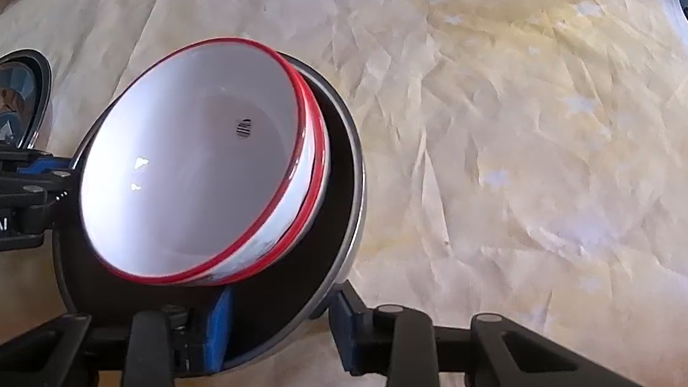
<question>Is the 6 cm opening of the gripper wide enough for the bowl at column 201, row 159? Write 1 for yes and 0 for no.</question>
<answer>0</answer>
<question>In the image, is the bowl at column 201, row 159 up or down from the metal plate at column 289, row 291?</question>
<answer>up</answer>
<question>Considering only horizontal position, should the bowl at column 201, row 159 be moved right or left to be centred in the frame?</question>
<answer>right</answer>
